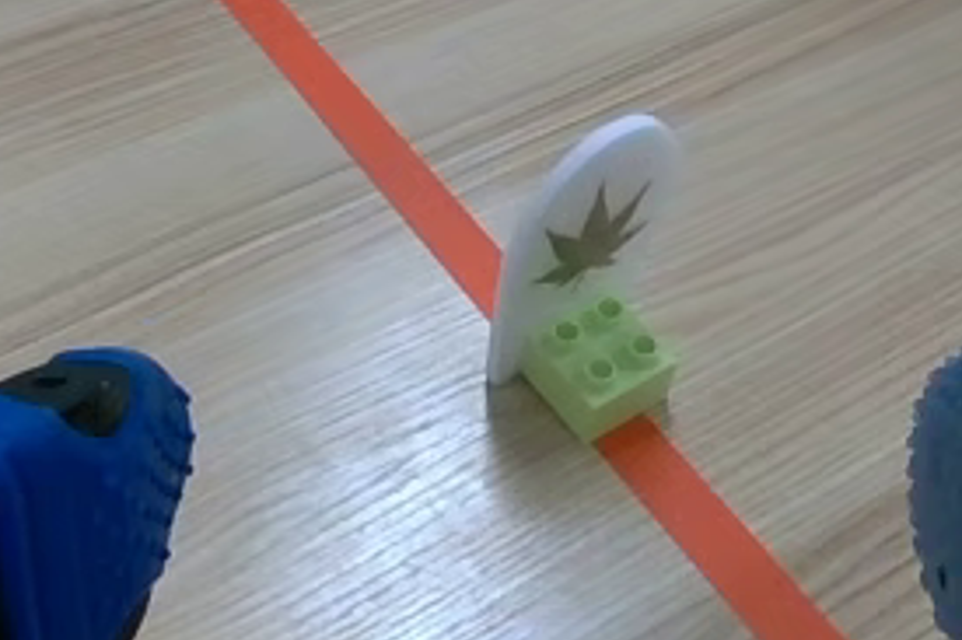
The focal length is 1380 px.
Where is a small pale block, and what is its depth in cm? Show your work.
Location: (596, 361)
Edges: (553, 322), (642, 411)
Span in the image = sqrt((642 - 553)**2 + (411 - 322)**2) = 126 px
Real span ~ 3.7 cm
Depth = focal length * real span / span in the image = 1380 * 3.7 / 126 = 40.5 cm
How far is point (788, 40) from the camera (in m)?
0.53
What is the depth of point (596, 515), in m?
0.39
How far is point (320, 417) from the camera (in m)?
0.41
